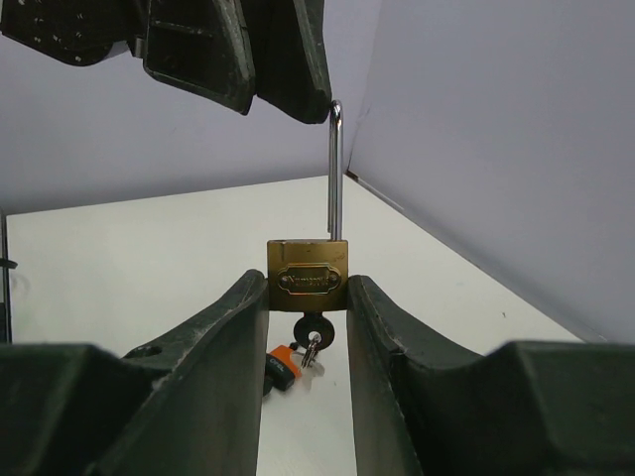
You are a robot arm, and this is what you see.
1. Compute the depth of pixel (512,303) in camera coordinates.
roughly 639 millimeters
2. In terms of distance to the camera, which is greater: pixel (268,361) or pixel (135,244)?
pixel (135,244)
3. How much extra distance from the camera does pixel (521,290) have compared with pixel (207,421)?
roughly 623 millimeters
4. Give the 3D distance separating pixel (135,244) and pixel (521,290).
roughly 661 millimeters
